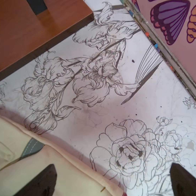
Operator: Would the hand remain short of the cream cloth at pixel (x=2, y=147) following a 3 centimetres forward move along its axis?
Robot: Yes
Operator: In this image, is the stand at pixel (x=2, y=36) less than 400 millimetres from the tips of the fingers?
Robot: Yes
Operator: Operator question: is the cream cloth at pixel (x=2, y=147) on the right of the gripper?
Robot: No
